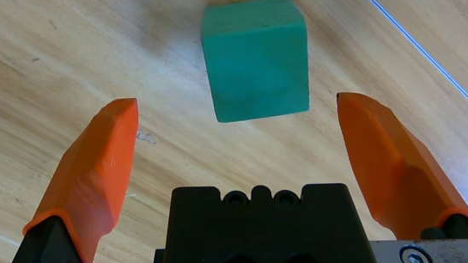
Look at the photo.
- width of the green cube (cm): 3.9
